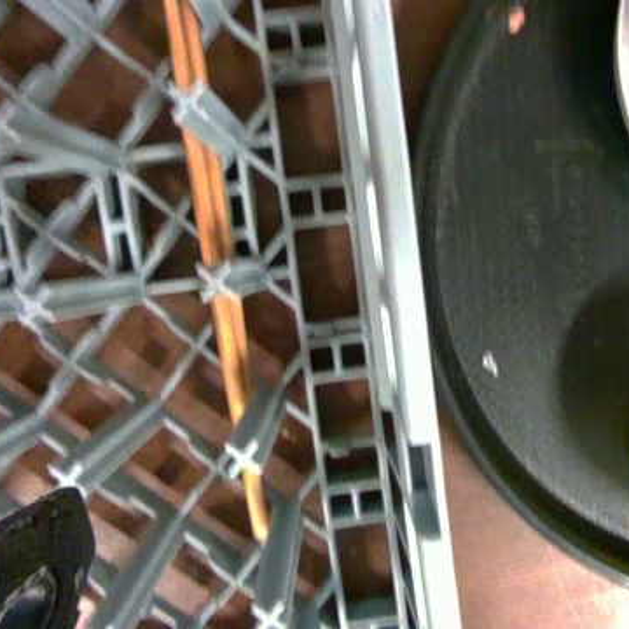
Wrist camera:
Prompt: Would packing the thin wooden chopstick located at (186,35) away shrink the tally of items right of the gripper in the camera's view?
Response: no

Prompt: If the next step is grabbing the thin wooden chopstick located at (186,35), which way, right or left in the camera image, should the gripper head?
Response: left

